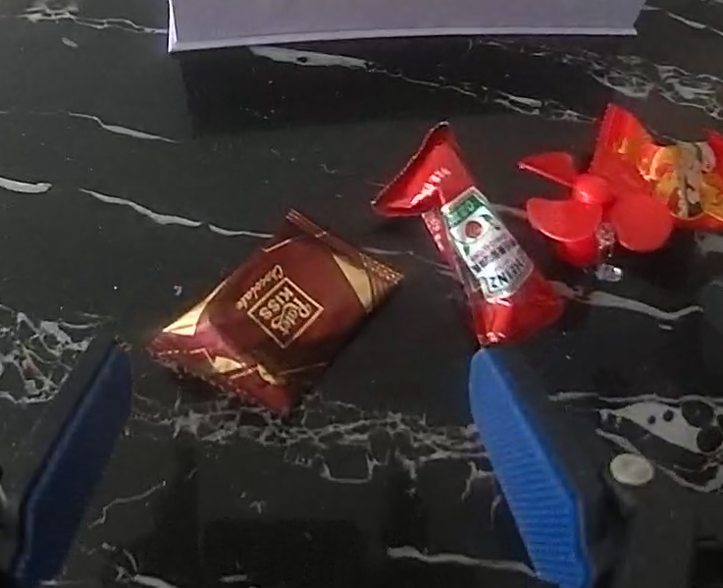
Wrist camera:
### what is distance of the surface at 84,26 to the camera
about 22.6 cm

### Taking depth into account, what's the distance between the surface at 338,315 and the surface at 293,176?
about 5.7 cm

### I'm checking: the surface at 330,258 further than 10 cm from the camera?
yes

